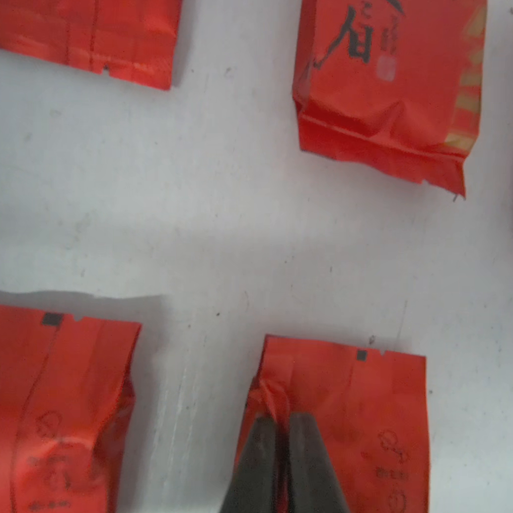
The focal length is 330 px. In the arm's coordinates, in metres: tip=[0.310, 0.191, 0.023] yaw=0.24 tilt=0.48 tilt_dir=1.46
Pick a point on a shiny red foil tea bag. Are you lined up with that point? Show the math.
Shiny red foil tea bag: at (355, 415)
Where the gripper would land: (266, 423)
Gap right in the picture ≈ 0.024 m
Gap up in the picture ≈ 0.004 m
Picture right, in the arm's axes = (cos(yaw), sin(yaw)) = (cos(0.24), sin(0.24)) = (0.971, 0.238)
Picture up, in the arm's axes = (-sin(yaw), cos(yaw)) = (-0.238, 0.971)
Move = gap right × picture right + gap up × picture up = 0.024 × (0.971, 0.238) + 0.004 × (-0.238, 0.971) = (0.022, 0.010) m
Target = tip + move = (0.310, 0.191) + (0.022, 0.010) = (0.332, 0.201) m
Length of the move = √(0.022² + 0.010²) = 0.024 m
Lined up (within 0.02 m)? 0.024 ≥ 0.02, so no
